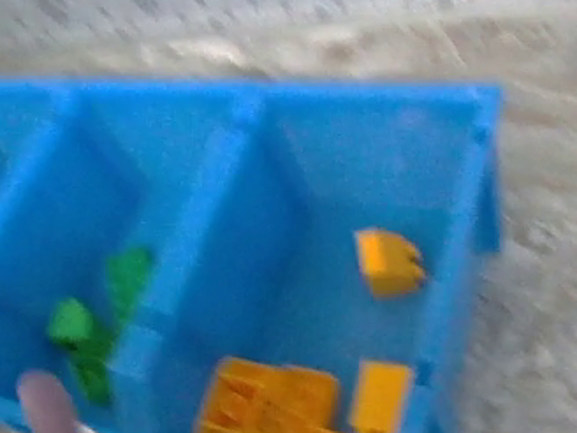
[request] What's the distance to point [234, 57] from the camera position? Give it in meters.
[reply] About 0.646 meters
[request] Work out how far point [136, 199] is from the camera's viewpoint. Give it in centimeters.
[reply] About 56.3 centimeters
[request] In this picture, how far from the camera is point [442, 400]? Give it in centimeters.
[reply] About 34.2 centimeters
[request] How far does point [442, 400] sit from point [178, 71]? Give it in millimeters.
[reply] About 435 millimeters
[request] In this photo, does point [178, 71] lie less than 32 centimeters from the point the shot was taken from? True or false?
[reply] False
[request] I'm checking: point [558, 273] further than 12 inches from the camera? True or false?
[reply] True
